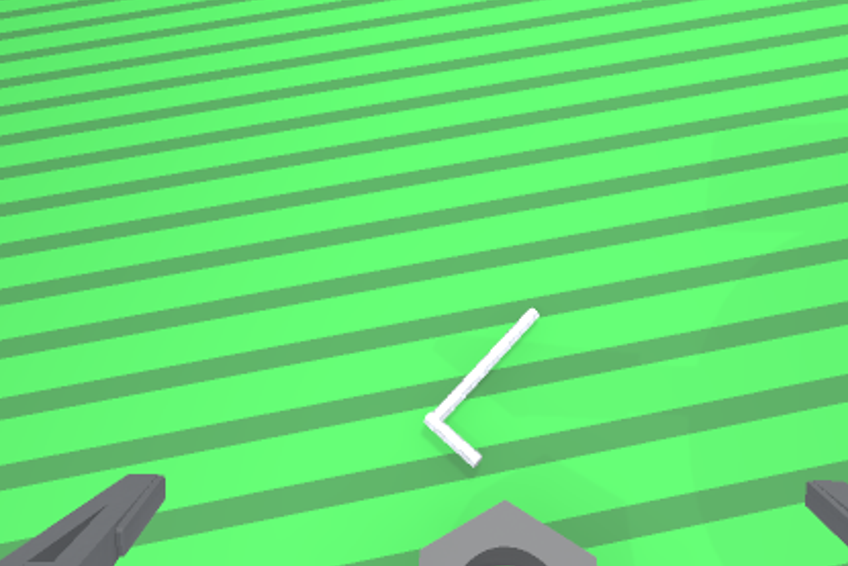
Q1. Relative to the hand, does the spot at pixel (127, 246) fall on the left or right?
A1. left

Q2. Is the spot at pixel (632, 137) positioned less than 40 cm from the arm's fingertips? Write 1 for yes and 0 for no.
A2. 1

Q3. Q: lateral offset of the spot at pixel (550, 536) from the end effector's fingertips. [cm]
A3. right by 1.9 cm

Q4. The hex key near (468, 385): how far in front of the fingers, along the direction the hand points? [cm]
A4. 8.0 cm

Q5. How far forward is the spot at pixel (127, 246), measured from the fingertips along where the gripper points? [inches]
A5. 5.2 in

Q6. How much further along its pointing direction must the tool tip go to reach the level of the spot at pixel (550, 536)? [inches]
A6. 1.4 in

